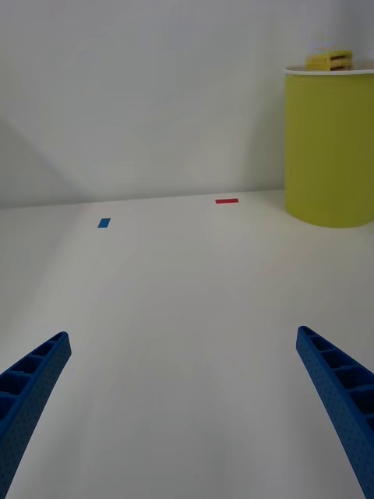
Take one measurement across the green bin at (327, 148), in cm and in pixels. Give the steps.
Physical span ≈ 27.5 cm
Opposite edges: (329, 50), (329, 227)
Span in the image = 227 − 50 = 177 px
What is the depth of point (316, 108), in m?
0.420
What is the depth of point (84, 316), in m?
0.376
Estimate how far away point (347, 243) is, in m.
0.463
